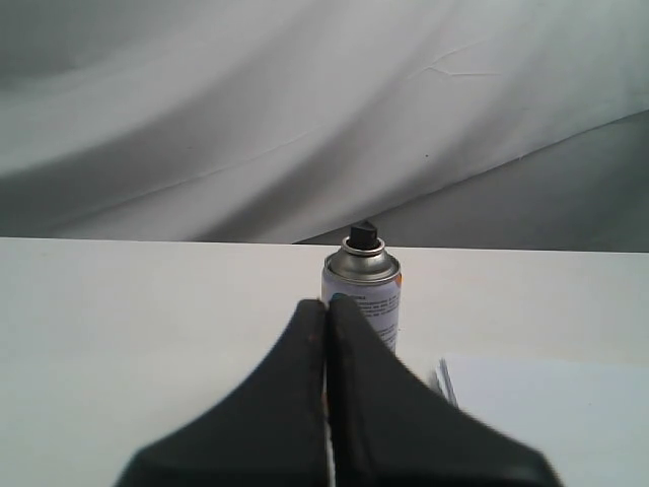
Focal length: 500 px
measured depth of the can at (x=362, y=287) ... 34 centimetres.
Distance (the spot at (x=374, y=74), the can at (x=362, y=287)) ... 59 centimetres.
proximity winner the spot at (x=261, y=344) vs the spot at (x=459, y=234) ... The spot at (x=261, y=344).
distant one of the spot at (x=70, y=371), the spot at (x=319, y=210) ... The spot at (x=319, y=210).
